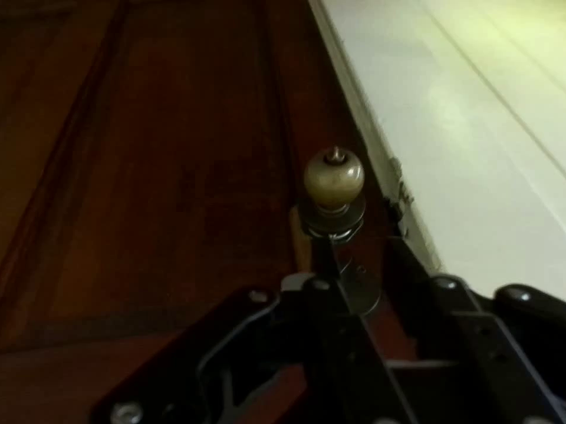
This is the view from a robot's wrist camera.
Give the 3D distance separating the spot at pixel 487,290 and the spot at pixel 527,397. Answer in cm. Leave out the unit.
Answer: 24.6
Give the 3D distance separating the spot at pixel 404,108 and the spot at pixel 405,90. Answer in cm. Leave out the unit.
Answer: 4.0
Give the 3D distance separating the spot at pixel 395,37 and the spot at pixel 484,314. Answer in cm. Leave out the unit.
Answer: 55.7
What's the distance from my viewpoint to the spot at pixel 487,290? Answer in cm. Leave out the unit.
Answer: 30.0
